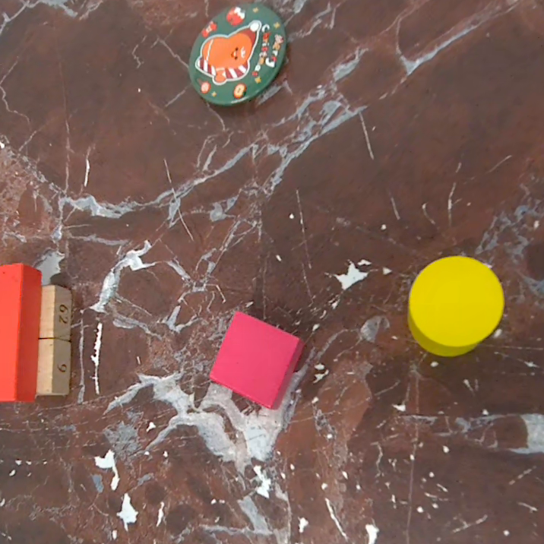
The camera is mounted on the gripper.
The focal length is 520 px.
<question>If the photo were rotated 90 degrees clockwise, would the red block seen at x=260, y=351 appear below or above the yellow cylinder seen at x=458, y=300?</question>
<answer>above</answer>
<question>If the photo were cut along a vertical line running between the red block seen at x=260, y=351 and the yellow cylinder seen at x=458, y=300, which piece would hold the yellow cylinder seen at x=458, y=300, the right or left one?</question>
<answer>right</answer>
